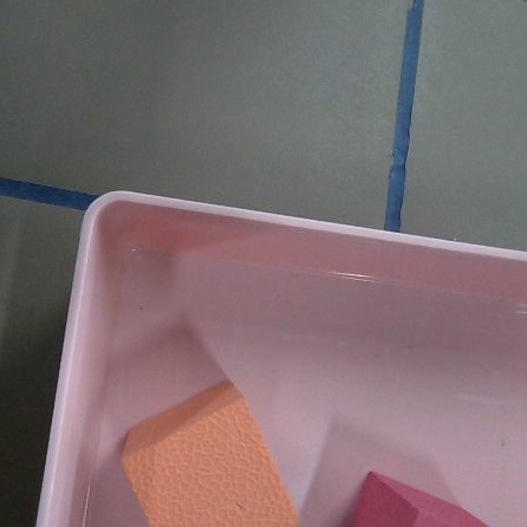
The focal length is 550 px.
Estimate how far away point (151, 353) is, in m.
0.31
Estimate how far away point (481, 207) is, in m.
0.35
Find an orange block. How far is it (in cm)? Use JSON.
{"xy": [200, 468], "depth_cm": 24.9}
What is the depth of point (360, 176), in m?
0.34
